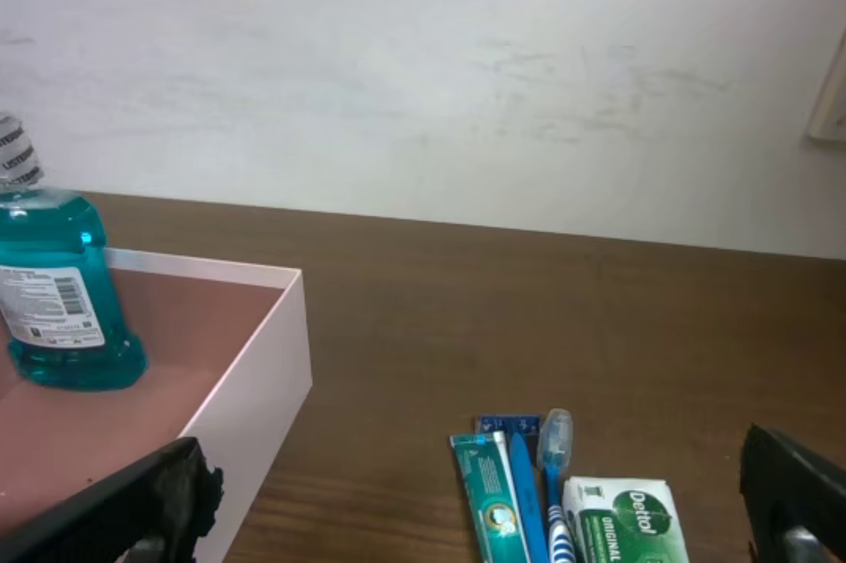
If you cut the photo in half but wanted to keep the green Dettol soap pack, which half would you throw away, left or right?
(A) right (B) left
B
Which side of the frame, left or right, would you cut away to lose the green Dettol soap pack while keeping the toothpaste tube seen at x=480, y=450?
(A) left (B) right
B
